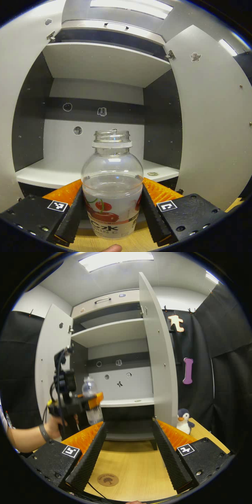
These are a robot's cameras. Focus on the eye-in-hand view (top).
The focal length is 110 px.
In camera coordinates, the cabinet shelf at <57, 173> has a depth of 25.1 centimetres.
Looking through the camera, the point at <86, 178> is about 8.8 centimetres away.
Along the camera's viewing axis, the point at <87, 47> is 25.5 centimetres out.
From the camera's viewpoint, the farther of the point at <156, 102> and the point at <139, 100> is the point at <139, 100>.
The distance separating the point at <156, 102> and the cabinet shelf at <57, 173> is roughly 47.6 centimetres.
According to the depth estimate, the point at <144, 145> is 55.0 centimetres from the camera.
